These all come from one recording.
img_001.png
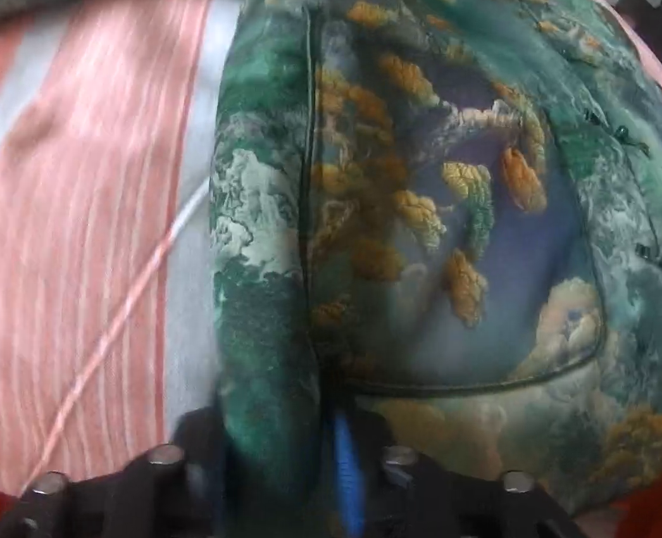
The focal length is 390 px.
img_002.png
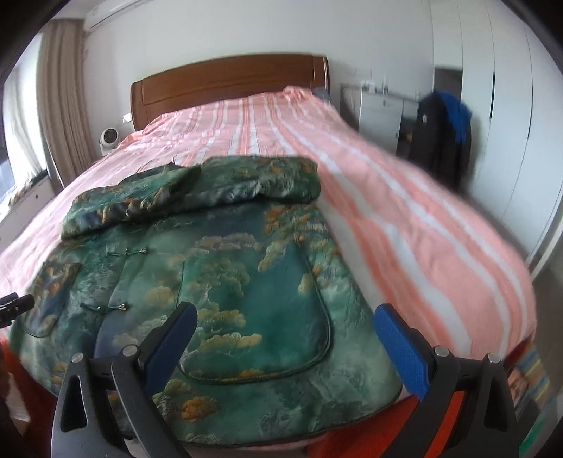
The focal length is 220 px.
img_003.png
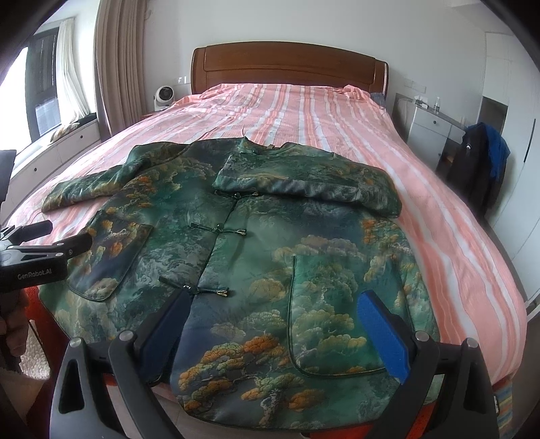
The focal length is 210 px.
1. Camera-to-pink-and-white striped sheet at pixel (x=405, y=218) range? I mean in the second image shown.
13.6in.
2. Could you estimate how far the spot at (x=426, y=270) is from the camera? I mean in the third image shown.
10.3in.
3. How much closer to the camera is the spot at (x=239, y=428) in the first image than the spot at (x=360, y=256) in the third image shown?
6.6in.
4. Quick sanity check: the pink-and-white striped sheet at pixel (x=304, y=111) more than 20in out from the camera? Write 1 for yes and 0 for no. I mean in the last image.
1
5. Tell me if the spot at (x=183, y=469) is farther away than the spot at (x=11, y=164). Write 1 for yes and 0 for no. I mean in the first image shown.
0
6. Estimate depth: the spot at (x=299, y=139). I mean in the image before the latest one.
32.4in.
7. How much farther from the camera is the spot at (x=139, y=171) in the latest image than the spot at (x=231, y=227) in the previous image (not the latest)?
3.3in.
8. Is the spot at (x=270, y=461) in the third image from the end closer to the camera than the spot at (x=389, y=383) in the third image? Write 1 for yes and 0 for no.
1
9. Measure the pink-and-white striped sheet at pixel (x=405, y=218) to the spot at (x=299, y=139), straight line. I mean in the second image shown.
25.2in.
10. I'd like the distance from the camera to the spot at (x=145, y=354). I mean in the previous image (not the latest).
2.4in.
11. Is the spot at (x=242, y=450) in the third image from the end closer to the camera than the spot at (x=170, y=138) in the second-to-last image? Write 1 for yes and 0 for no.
1
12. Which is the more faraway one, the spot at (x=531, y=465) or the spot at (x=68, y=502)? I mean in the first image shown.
The spot at (x=531, y=465).
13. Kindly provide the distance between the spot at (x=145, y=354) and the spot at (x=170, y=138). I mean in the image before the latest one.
58.8in.
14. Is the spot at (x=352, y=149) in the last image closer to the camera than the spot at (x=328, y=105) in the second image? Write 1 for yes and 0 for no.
1
